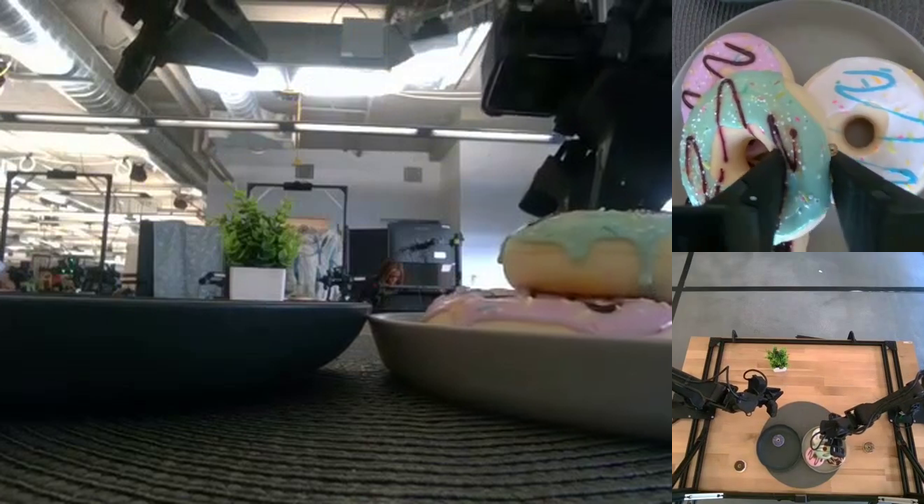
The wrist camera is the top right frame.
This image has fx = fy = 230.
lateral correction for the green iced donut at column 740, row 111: left
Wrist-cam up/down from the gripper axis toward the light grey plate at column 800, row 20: up
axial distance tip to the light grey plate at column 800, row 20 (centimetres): 6.8
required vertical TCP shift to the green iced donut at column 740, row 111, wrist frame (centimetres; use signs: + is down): -2.7
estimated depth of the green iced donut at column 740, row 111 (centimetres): 9.9
